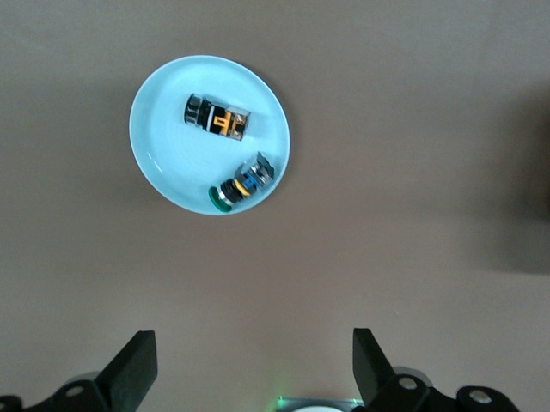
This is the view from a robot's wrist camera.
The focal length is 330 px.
Prompt: Please tell me the depth of pixel column 506, row 392 as seen from the camera. In cm, please. Say it as you would aloud.
Response: fifty-seven centimetres

Prompt: Tell me how far it is between pixel column 421, row 330 and pixel column 259, row 181. In cm, please. Say it as you would aloud.
Response: thirty-five centimetres

Prompt: depth from camera for pixel column 259, row 181
In cm, please. Say it as you would aloud.
Response: thirty-nine centimetres

